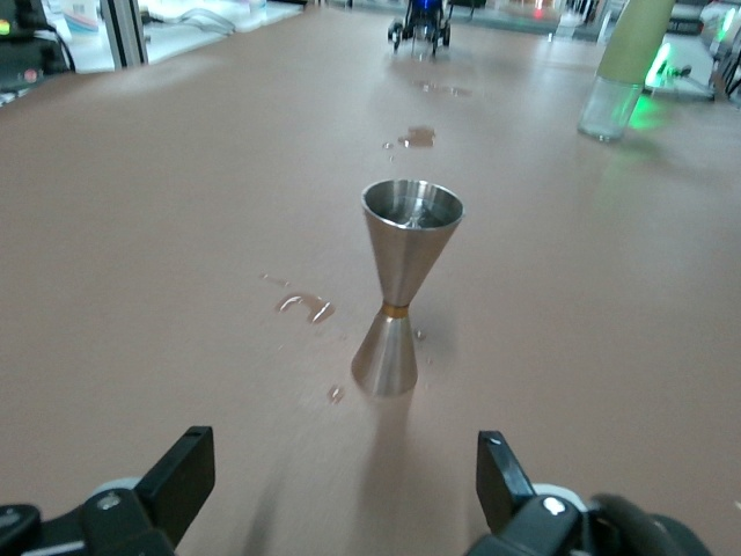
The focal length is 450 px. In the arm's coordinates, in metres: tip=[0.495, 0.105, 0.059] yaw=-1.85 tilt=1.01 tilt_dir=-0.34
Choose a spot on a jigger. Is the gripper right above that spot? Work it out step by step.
Jigger: pixel (405, 291)
Where the gripper would land: (341, 530)
Gap right in the image ≈ 0.026 m
Gap up in the image ≈ 0.086 m
Image right, in the arm's axes = (cos(yaw), sin(yaw)) = (cos(-1.85), sin(-1.85)) = (-0.276, -0.961)
Image up, in the arm's axes = (-sin(yaw), cos(yaw)) = (0.961, -0.276)
Move = gap right × image right + gap up × image up = 0.026 × (-0.276, -0.961) + 0.086 × (0.961, -0.276) = (0.075, -0.049) m
New position = tip + move = (0.495, 0.105) + (0.075, -0.049) = (0.570, 0.056) m
Distance to move = √(0.075² + (-0.049)²) = 0.090 m
Lined up (within 0.02 m)? 0.090 ≥ 0.02, so no
